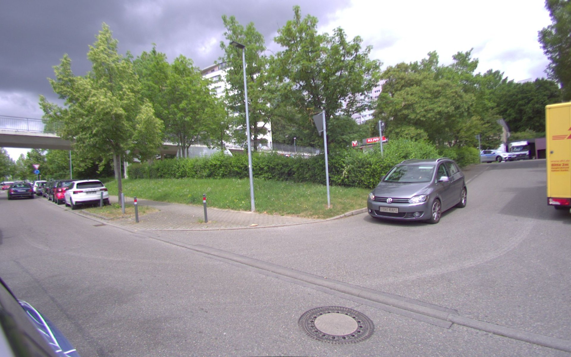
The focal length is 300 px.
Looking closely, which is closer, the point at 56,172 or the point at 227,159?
the point at 227,159

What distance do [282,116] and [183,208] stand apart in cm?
640

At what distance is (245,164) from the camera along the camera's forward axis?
16.9 metres

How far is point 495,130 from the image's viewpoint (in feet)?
142

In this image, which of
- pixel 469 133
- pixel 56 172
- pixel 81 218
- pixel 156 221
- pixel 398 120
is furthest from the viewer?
pixel 56 172

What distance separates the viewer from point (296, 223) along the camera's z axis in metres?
8.53

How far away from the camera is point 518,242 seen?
5.61m

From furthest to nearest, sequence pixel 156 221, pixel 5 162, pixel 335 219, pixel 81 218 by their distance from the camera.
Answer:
pixel 5 162, pixel 81 218, pixel 156 221, pixel 335 219

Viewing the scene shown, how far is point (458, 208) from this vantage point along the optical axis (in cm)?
916

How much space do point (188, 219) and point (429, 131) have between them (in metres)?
13.3

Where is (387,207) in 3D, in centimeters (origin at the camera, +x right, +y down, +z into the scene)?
(277, 76, 771)

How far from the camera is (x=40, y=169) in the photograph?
4398 centimetres

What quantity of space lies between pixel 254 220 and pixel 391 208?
13.5ft

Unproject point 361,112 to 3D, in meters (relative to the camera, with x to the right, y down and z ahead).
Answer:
(3.66, -2.85, 13.46)

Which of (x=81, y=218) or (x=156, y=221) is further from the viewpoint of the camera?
(x=81, y=218)

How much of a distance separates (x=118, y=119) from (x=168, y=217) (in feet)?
21.7

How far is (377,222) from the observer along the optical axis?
26.5 feet

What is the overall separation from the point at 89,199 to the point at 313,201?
12.2 m

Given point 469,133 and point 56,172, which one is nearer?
point 469,133

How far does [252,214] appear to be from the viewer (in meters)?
10.5

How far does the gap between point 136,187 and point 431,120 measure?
843 inches

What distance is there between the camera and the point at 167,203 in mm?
15946

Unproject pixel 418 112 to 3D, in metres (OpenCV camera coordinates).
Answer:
(7.24, -3.32, 15.63)
